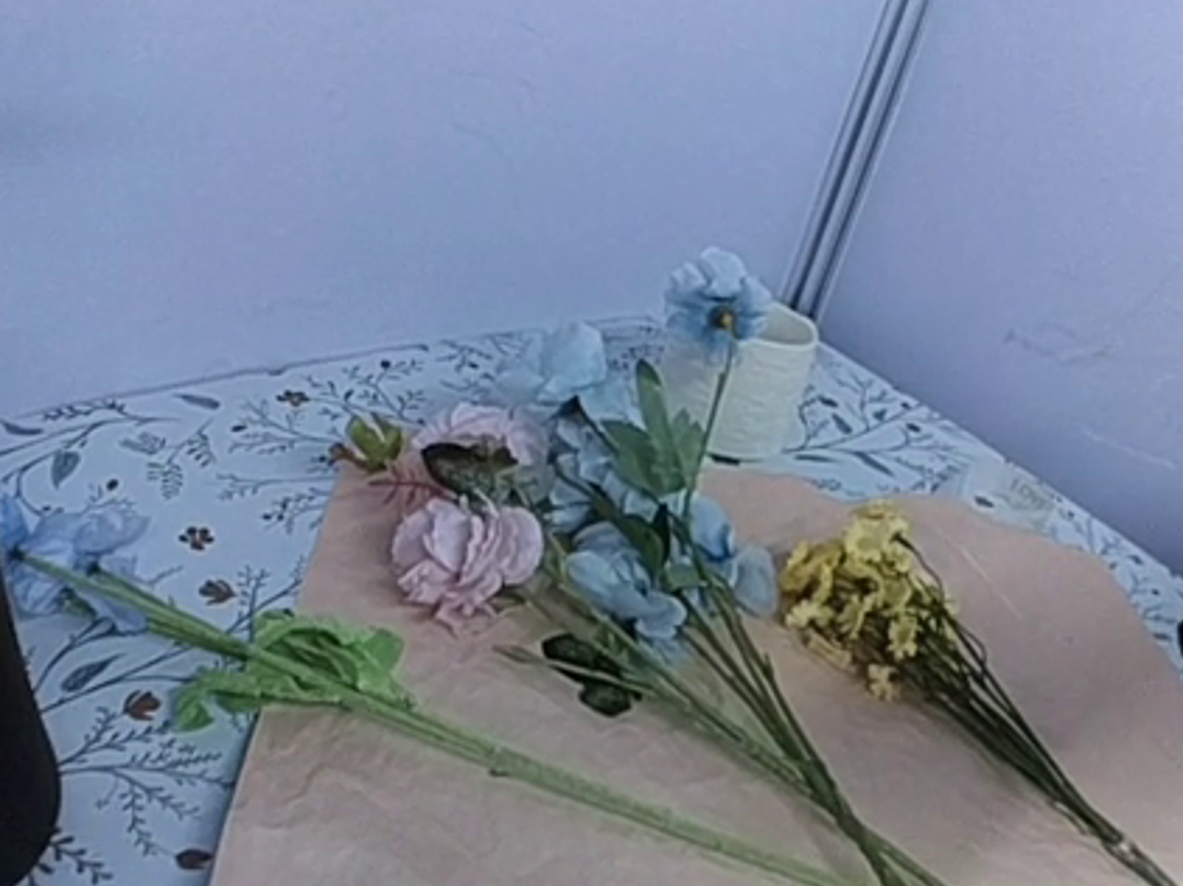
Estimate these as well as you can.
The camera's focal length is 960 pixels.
In this image, the depth of the pale blue bloom at (719, 304) is roughly 0.51 m.
A grasp on the pale blue bloom at (719, 304) requires a jaw opening of about 0.05 m.
